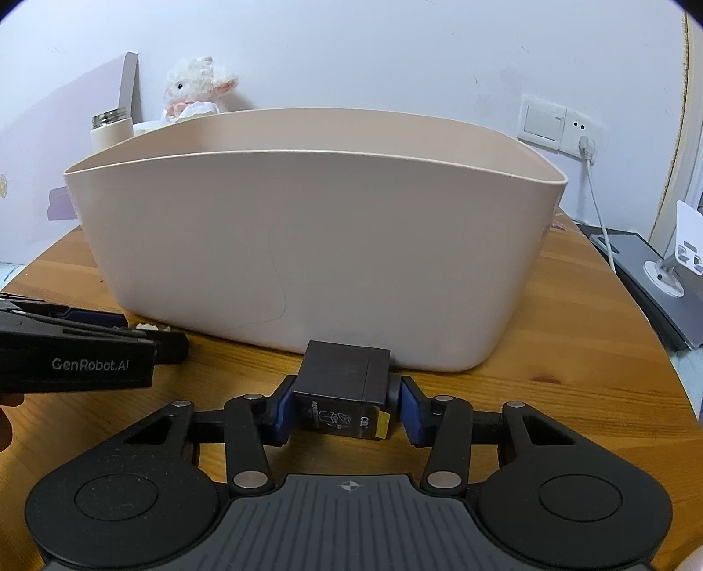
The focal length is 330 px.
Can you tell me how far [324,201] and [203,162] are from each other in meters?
0.050

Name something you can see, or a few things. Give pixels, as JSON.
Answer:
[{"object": "cable", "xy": [590, 174]}]

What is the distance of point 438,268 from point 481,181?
0.039 meters

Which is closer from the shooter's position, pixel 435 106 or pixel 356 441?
pixel 356 441

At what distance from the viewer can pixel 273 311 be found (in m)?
0.156

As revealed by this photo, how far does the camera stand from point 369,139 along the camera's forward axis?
10.79 inches

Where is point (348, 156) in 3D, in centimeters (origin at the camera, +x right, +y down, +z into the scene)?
(-0.1, -5.0, 9.9)

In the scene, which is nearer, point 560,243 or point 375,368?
point 375,368

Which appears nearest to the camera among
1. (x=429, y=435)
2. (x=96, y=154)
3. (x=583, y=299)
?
(x=429, y=435)

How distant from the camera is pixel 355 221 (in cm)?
11.6

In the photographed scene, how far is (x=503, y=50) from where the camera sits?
0.385 metres

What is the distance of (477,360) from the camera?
0.169m

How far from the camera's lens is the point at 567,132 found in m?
0.442

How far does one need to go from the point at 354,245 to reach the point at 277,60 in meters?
0.563

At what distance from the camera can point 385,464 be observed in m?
0.137

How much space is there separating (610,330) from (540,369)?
0.107m

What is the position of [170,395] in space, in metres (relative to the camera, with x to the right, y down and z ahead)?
(-0.102, 0.049, 0.160)

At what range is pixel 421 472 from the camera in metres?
0.134
